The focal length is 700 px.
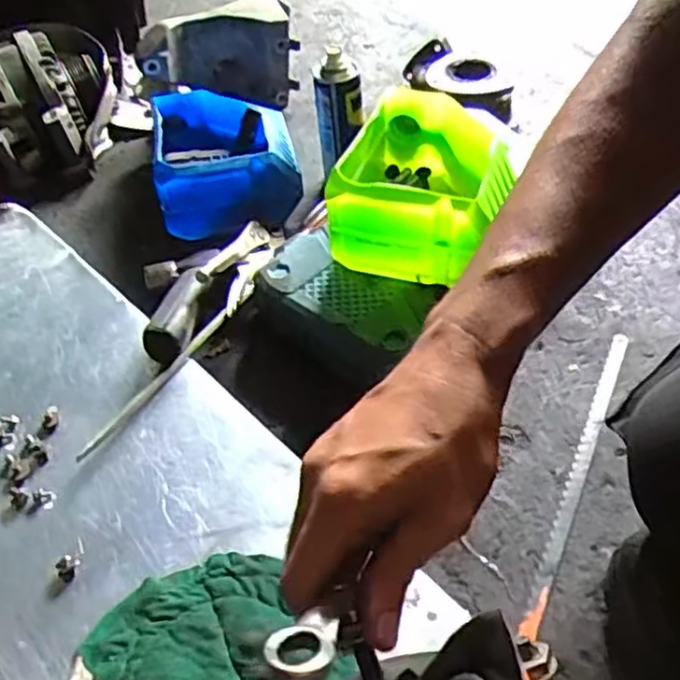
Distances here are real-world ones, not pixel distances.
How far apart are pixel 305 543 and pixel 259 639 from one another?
0.186m

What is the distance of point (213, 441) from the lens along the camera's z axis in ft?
1.837

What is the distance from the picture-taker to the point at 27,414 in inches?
23.20

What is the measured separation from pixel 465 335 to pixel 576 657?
0.280m

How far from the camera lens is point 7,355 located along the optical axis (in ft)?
2.078

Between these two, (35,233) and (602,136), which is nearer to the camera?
(602,136)

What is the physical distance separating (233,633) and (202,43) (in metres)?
0.704

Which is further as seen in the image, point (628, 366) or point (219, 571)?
point (628, 366)

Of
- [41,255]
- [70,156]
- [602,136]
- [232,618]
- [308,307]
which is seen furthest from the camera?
[70,156]

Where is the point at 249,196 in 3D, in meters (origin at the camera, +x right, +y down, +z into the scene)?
(-0.097, -0.154, 0.750)

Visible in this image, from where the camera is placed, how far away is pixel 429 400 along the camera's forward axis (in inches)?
11.81

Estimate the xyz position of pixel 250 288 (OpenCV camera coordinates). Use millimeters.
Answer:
(-87, -51, 681)

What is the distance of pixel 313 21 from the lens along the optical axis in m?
1.141

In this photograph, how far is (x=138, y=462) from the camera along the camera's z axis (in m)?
0.553

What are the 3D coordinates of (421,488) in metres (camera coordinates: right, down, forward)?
(0.034, 0.062, 0.291)

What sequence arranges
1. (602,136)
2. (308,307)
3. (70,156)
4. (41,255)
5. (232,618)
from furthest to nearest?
(70,156) → (41,255) → (308,307) → (232,618) → (602,136)

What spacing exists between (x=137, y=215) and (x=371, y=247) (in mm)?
374

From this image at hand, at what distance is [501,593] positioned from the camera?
49.2cm

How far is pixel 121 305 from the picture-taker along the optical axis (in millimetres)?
666

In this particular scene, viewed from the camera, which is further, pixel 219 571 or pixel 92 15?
pixel 92 15

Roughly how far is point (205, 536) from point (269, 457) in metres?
0.078

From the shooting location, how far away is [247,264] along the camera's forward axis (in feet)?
2.256

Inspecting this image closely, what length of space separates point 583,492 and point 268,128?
0.500m
